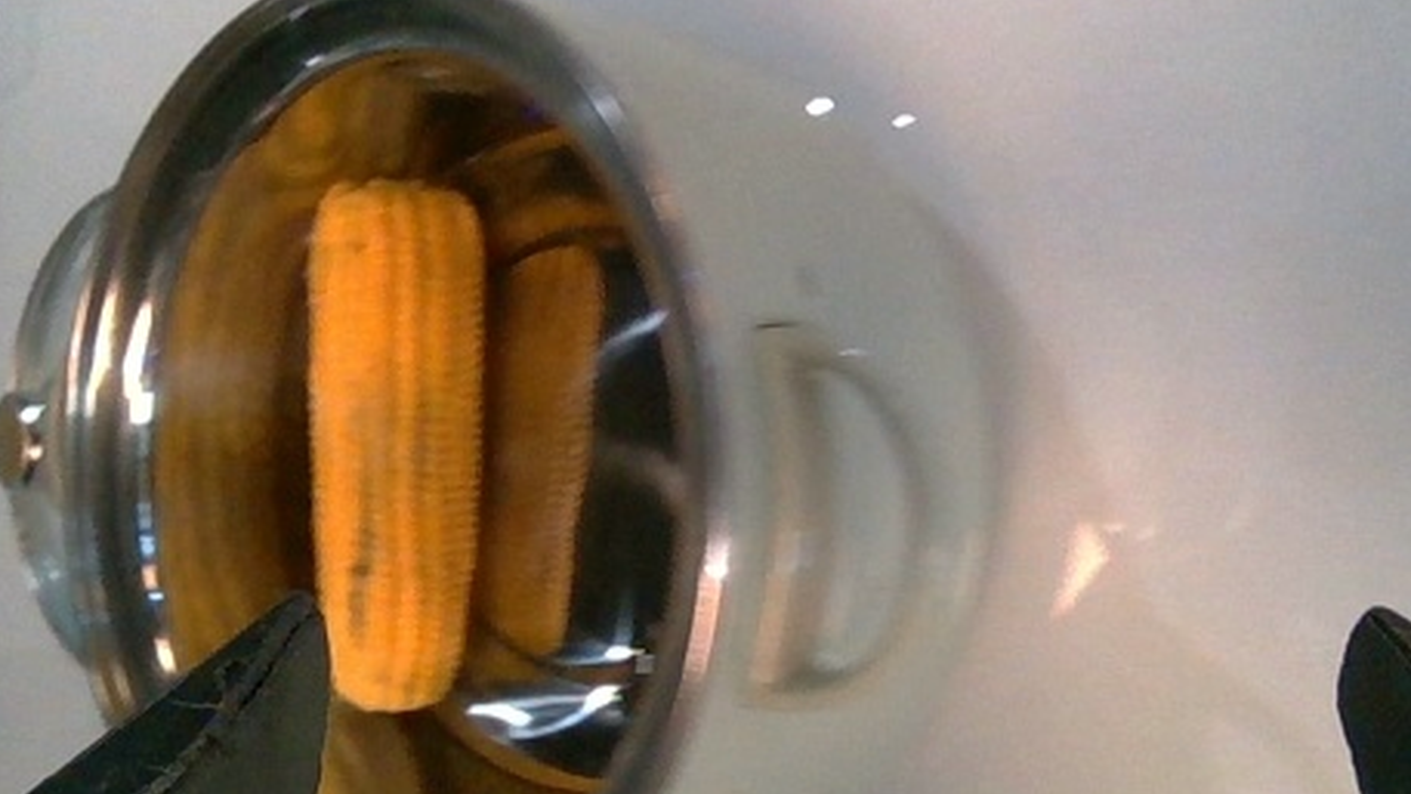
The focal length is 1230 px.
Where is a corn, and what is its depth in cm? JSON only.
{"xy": [399, 248], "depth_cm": 33.8}
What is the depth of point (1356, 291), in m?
0.297
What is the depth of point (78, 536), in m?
0.352
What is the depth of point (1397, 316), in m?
0.292
